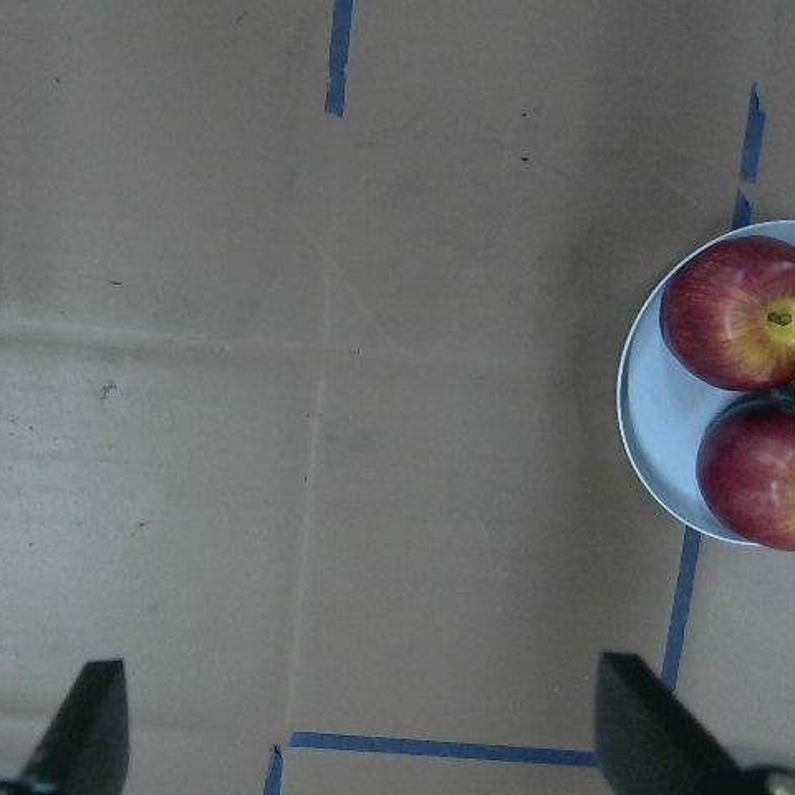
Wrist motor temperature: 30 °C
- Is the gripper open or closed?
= open
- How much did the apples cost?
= I can't tell the price of the apples from the photo.
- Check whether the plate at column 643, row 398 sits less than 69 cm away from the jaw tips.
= yes
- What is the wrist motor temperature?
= 30 °C
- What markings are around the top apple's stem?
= yellow streaks spreading into red
